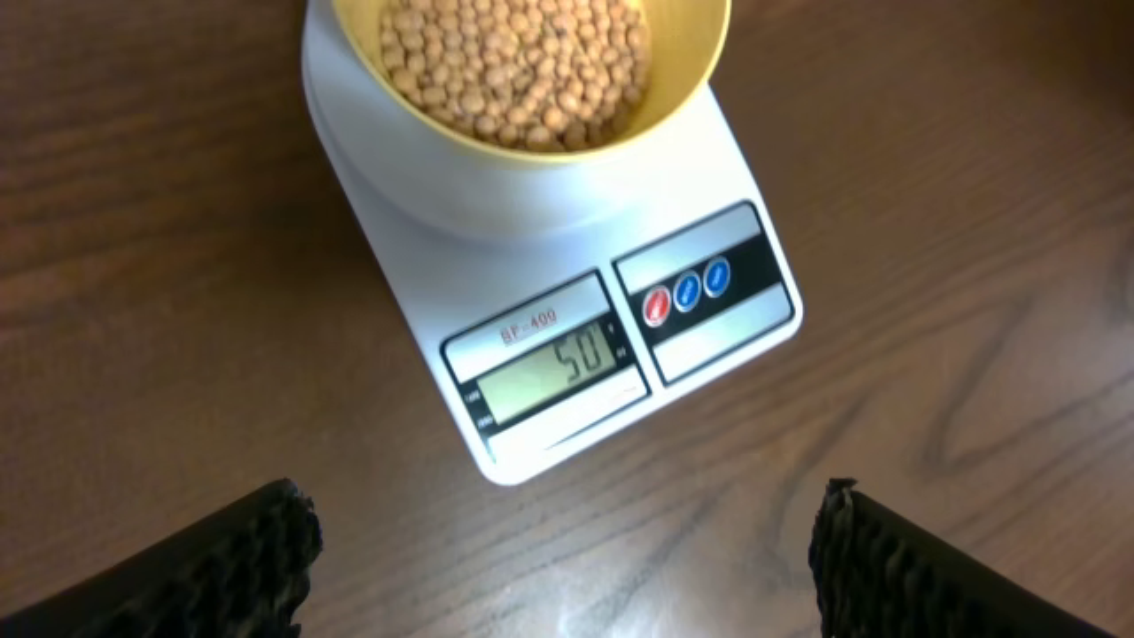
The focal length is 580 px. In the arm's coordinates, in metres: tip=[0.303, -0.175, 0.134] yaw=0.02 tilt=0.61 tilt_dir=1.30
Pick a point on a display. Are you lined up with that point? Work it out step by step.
Display: at (573, 360)
Going straight down, the gripper lands at: (503, 450)
Gap right in the image ~ 0.027 m
Gap up in the image ~ 0.033 m
Image right, in the arm's axes = (cos(yaw), sin(yaw)) = (cos(0.02), sin(0.02)) = (1.000, 0.020)
Image up, in the arm's axes = (-sin(yaw), cos(yaw)) = (-0.020, 1.000)
Move = gap right * image right + gap up * image up = 0.027 * (1.000, 0.020) + 0.033 * (-0.020, 1.000) = (0.026, 0.034) m
Target = tip + move = (0.303, -0.175) + (0.026, 0.034) = (0.329, -0.141) m
Distance to move = sqrt(0.026**2 + 0.034**2) = 0.043 m
Lined up (within 0.02 m)? 0.043 >= 0.02, so no
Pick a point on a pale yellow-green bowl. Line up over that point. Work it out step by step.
Pale yellow-green bowl: at (691, 54)
Going straight down, the gripper lands at: (503, 450)
Gap right in the image ~ 0.055 m
Gap up in the image ~ 0.132 m
Image right, in the arm's axes = (cos(yaw), sin(yaw)) = (cos(0.02), sin(0.02)) = (1.000, 0.020)
Image up, in the arm's axes = (-sin(yaw), cos(yaw)) = (-0.020, 1.000)
Move = gap right * image right + gap up * image up = 0.055 * (1.000, 0.020) + 0.132 * (-0.020, 1.000) = (0.052, 0.133) m
Target = tip + move = (0.303, -0.175) + (0.052, 0.133) = (0.355, -0.042) m
Distance to move = sqrt(0.052**2 + 0.133**2) = 0.143 m
Lined up before the move (within 0.02 m)? 0.143 >= 0.02, so no
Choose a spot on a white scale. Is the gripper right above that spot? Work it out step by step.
White scale: at (589, 311)
Going straight down, the gripper lands at: (503, 450)
Gap right in the image ~ 0.032 m
Gap up in the image ~ 0.053 m
Image right, in the arm's axes = (cos(yaw), sin(yaw)) = (cos(0.02), sin(0.02)) = (1.000, 0.020)
Image up, in the arm's axes = (-sin(yaw), cos(yaw)) = (-0.020, 1.000)
Move = gap right * image right + gap up * image up = 0.032 * (1.000, 0.020) + 0.053 * (-0.020, 1.000) = (0.031, 0.054) m
Target = tip + move = (0.303, -0.175) + (0.031, 0.054) = (0.334, -0.121) m
Distance to move = sqrt(0.031**2 + 0.054**2) = 0.062 m
Lined up (within 0.02 m)? 0.062 >= 0.02, so no
